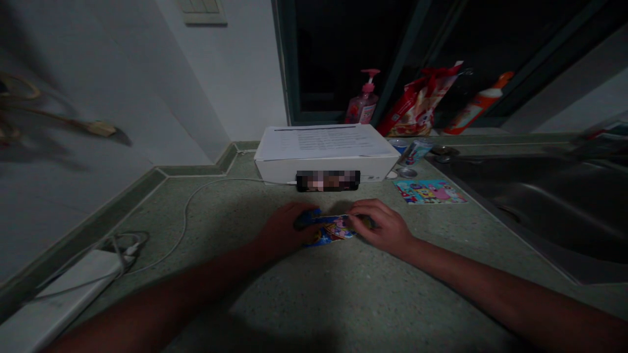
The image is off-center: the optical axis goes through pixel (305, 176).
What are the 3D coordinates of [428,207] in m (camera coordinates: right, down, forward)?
(0.301, 0.102, 0.372)

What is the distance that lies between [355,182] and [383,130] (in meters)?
0.358

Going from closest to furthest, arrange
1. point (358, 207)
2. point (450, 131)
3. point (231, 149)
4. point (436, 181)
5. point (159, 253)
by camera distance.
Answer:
point (358, 207), point (159, 253), point (436, 181), point (231, 149), point (450, 131)

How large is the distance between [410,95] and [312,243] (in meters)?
0.636

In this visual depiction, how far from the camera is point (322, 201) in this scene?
1.284ft

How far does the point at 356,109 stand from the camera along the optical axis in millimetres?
495

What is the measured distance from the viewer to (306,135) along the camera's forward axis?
0.443 meters

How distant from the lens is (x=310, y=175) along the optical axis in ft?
1.264

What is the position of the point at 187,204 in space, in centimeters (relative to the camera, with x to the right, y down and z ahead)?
(-30.7, 10.0, 39.5)

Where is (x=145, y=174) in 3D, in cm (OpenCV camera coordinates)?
(-45.0, -0.4, 42.6)

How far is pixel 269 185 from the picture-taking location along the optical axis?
0.442 metres

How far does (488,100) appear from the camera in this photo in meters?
0.475

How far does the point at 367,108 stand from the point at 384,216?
1.514 ft

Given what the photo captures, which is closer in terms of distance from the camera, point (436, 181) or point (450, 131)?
point (436, 181)

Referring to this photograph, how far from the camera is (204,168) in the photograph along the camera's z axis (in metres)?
0.462

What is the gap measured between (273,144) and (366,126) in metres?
0.308

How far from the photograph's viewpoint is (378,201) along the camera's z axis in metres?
0.255

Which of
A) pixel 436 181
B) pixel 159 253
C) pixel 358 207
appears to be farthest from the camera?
pixel 436 181

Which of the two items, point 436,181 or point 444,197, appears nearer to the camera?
point 444,197

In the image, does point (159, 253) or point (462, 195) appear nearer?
point (159, 253)

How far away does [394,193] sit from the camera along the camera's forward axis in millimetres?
409

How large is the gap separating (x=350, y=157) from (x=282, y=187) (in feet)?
0.699

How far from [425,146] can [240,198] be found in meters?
0.549
